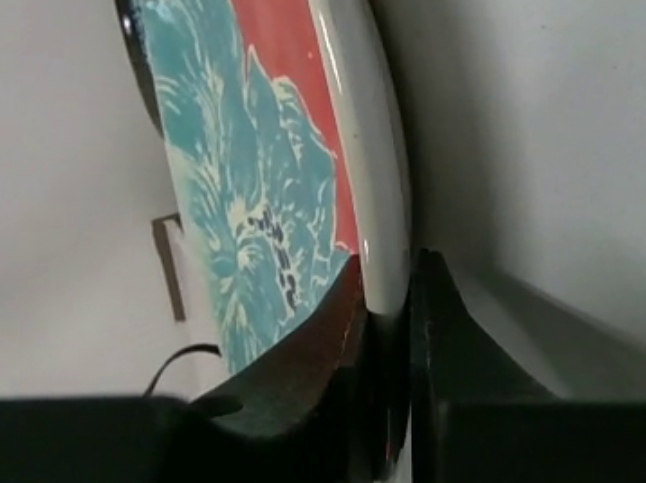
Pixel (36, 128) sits 531 millimeters from the camera.
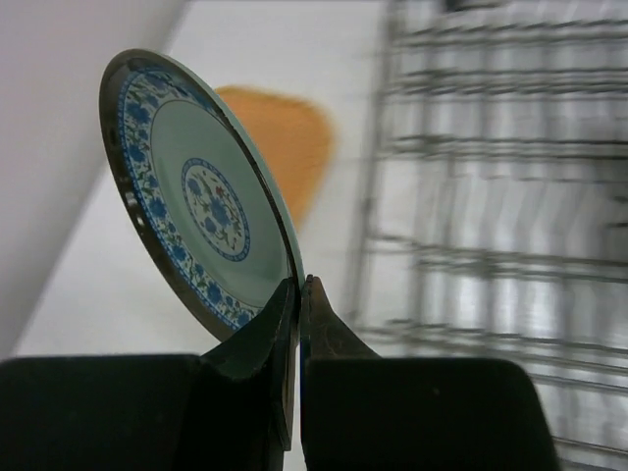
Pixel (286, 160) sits 414 millimeters from the camera.
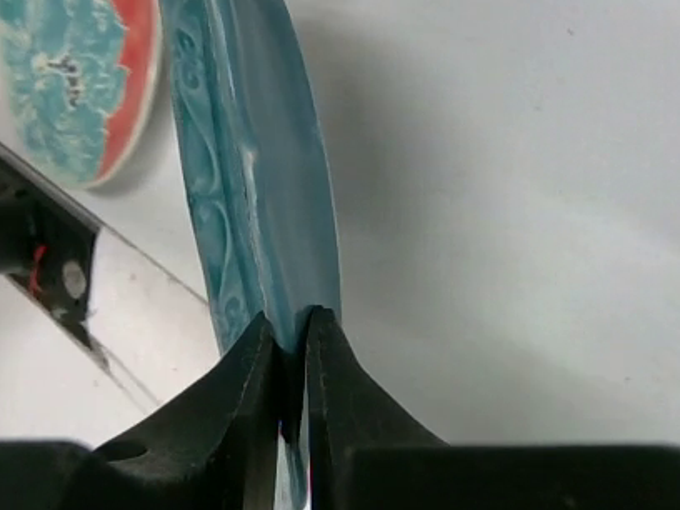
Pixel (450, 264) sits 260 millimeters from the camera.
